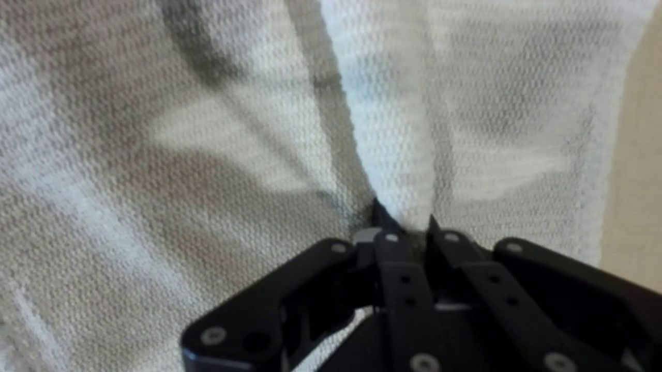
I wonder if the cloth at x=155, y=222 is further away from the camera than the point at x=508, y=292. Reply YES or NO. YES
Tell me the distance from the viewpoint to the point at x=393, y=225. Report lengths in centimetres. 14.2
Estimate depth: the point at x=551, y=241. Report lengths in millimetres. 179
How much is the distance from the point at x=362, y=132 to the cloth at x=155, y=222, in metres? 0.085
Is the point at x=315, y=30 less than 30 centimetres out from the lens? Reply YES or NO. YES
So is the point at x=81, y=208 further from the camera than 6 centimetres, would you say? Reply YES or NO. YES
